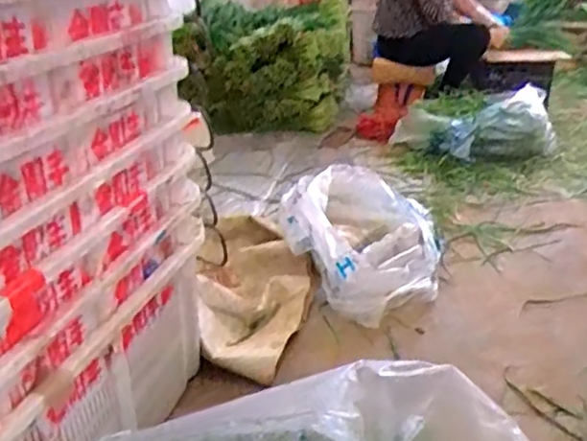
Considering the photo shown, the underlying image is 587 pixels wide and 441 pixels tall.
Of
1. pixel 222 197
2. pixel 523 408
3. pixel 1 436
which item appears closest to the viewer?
pixel 1 436

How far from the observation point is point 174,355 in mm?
1144

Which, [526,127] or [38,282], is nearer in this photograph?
[38,282]

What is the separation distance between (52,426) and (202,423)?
0.699ft

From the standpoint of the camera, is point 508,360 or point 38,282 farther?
point 508,360

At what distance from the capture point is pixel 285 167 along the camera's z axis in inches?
91.81

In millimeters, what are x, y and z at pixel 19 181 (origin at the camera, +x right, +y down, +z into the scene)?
(-322, -46, 712)

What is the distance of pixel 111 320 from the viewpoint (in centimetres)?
89.9

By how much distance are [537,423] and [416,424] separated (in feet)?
1.73

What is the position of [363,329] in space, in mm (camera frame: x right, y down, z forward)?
(165, 258, 1434)

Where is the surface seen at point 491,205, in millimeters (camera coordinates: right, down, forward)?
(652, -49, 1990)

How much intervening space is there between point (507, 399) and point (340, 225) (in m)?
0.70

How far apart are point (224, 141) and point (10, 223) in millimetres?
1812

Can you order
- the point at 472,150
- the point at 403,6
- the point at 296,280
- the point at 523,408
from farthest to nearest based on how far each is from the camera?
the point at 403,6 → the point at 472,150 → the point at 296,280 → the point at 523,408

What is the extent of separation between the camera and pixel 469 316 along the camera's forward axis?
1.49m

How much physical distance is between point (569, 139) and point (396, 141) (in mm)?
747

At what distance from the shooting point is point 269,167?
2367 millimetres

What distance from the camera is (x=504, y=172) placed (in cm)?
221.7

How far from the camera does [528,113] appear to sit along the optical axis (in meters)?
2.35

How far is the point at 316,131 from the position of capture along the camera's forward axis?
8.414ft

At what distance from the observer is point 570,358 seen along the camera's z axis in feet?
4.32

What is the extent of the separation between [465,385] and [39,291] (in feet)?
1.81

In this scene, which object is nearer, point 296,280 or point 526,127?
point 296,280
